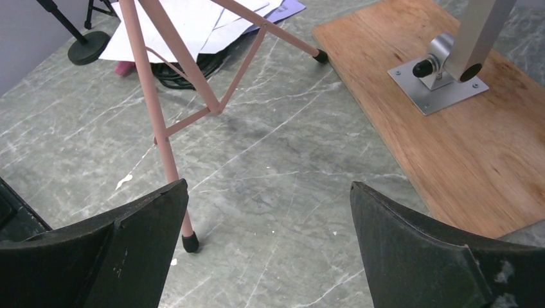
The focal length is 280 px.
A straight line from the metal bracket at <440, 90> to the brown wooden board at <450, 147> would be 95 mm long.
The metal bracket at <440, 90> lies at roughly 400 mm from the camera.
The camera is separated from the brown wooden board at <450, 147> by 358 mm.
For the surface at <125, 244> versus the surface at <72, 56>, closer to the camera is the surface at <125, 244>.
Straight-line distance, the surface at <299, 233> to the surface at <309, 17>: 440 mm.
In camera coordinates, the surface at <280, 201> has a depth of 384 mm.
Seen from the camera, the surface at <309, 17> lies further off than the surface at <384, 83> by about 139 mm.
From the look of it, the surface at <299, 233> is 356 mm from the camera.
